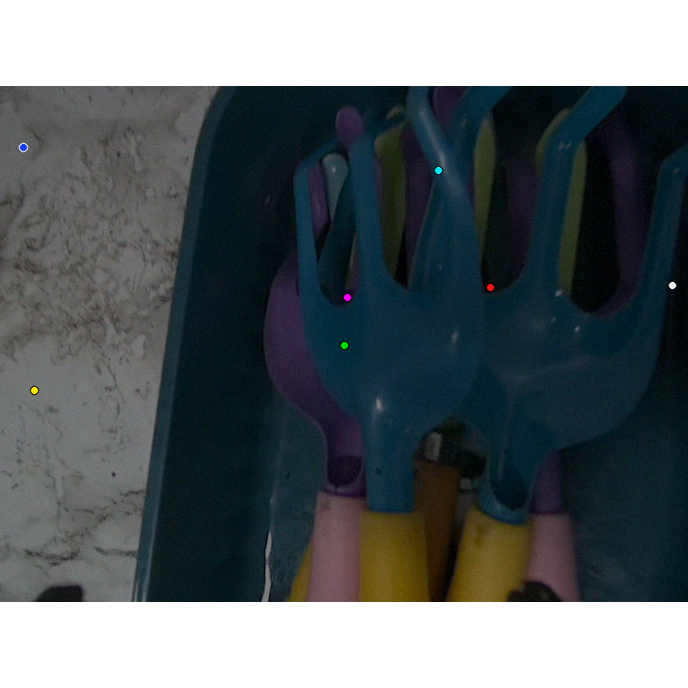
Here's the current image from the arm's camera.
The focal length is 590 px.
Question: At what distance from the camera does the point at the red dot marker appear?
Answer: 19.2 cm

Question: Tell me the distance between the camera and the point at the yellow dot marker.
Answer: 28.1 cm

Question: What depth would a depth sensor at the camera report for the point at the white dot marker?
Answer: 20.0 cm

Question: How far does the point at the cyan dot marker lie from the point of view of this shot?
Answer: 14.7 cm

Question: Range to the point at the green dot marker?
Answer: 17.9 cm

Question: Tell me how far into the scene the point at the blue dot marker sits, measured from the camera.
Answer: 28.7 cm

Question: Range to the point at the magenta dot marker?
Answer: 18.5 cm

